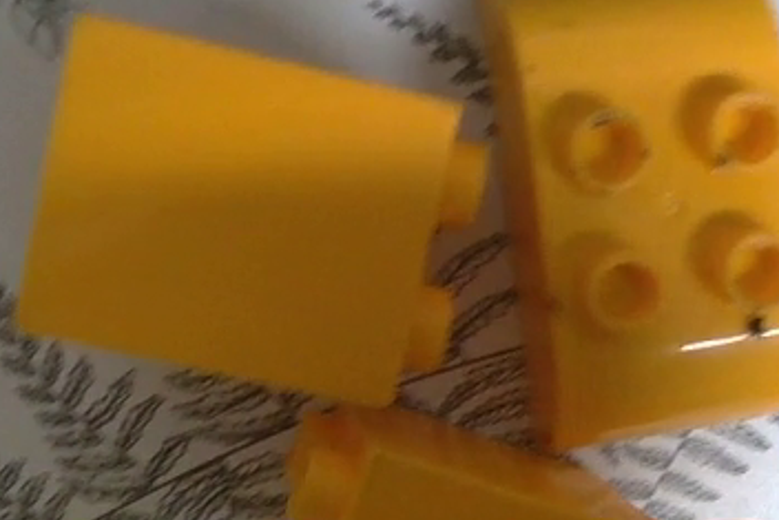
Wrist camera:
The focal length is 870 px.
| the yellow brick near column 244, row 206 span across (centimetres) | 4 |
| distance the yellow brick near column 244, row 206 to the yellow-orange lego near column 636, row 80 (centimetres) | 5 |
